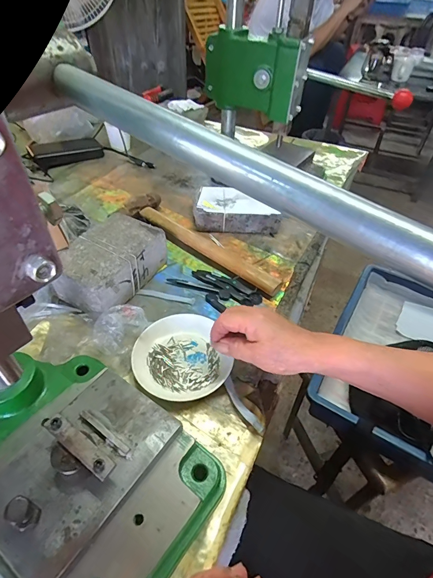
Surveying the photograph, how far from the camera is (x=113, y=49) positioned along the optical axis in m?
1.433

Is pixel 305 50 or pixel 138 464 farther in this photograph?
pixel 305 50

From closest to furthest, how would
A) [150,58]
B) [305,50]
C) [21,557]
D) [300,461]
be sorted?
[21,557], [305,50], [300,461], [150,58]

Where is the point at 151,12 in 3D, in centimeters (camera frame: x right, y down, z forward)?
(-26.3, -111.2, 137.5)

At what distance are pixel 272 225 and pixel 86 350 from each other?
1.208 ft

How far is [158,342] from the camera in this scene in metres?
0.432

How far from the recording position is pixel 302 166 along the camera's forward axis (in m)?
0.741

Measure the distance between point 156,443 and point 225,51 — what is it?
0.640 meters

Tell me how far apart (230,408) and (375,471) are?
1.122ft

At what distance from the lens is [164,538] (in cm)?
26.5

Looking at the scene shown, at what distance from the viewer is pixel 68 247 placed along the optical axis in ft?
1.540

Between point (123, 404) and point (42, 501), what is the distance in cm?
9.4

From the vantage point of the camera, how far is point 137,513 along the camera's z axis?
27.5 cm

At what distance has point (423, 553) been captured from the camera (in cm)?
34.8

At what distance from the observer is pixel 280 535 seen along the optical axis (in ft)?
1.223

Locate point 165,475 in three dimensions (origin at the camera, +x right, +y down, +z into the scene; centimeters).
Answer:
(-4.4, 16.0, 29.4)

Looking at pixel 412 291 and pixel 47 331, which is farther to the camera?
pixel 412 291

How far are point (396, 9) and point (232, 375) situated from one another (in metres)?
2.679

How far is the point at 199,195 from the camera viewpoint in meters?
0.608

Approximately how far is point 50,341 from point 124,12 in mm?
1482

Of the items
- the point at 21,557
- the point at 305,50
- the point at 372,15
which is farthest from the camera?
the point at 372,15

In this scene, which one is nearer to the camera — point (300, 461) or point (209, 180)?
point (209, 180)

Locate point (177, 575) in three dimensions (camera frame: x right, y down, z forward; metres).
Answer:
(-0.031, 0.231, 0.276)
